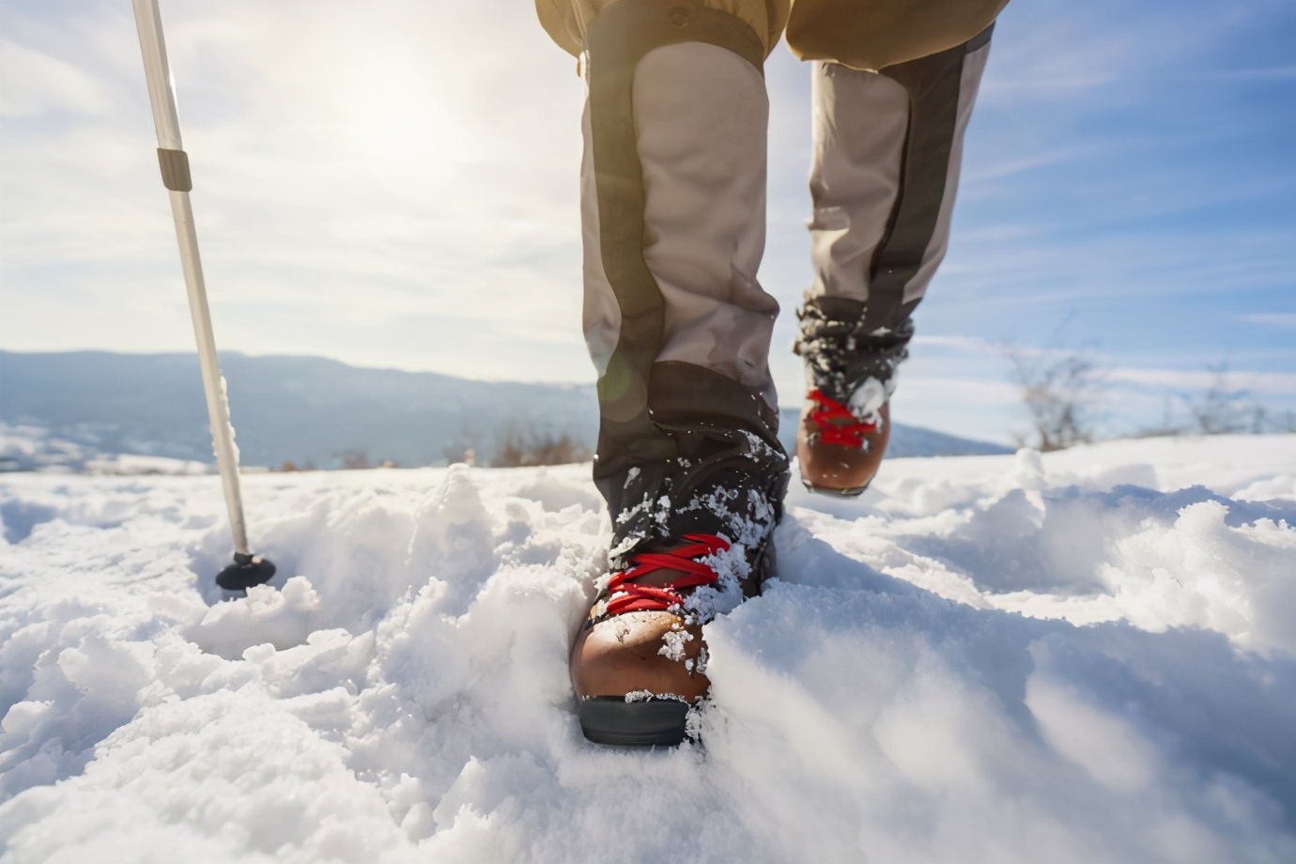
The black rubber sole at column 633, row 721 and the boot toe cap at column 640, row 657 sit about 4.4 centimetres from each other.
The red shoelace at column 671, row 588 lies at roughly 59.9 centimetres from the camera.
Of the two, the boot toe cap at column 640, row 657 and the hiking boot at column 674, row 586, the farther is the hiking boot.
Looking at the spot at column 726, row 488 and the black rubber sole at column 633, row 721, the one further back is the spot at column 726, row 488.
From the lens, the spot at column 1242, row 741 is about 40.0 centimetres away.
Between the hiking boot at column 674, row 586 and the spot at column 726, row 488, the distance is 12.4 centimetres.
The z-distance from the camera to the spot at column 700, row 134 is 64.7 centimetres.
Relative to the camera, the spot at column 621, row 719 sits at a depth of 51.1 centimetres.
